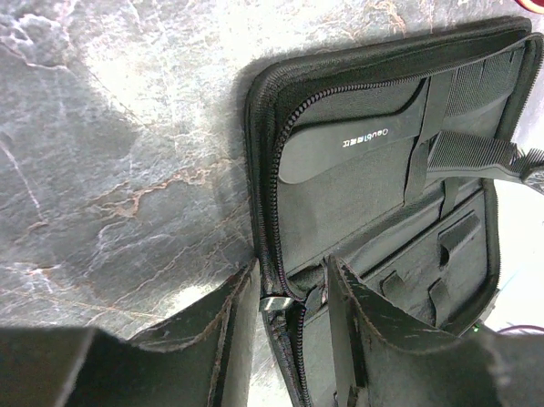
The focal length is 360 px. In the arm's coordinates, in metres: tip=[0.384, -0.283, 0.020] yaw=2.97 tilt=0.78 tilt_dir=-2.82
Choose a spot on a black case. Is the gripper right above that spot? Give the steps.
Black case: at (355, 190)
Going straight down, the gripper lands at: (286, 259)
Offset right in the image ≈ 0.044 m
Offset up in the image ≈ 0.018 m
Image right, in the arm's axes = (cos(yaw), sin(yaw)) = (cos(2.97), sin(2.97)) = (-0.985, 0.171)
Image up, in the arm's axes = (-sin(yaw), cos(yaw)) = (-0.171, -0.985)
Move = offset right · image right + offset up · image up = 0.044 · (-0.985, 0.171) + 0.018 · (-0.171, -0.985) = (-0.046, -0.010) m
Goal = tip + move = (0.384, -0.283) + (-0.046, -0.010) = (0.338, -0.293) m
Distance to move = √((-0.046)² + (-0.010)²) = 0.047 m
Lined up (within 0.02 m)? 0.047 ≥ 0.02, so no
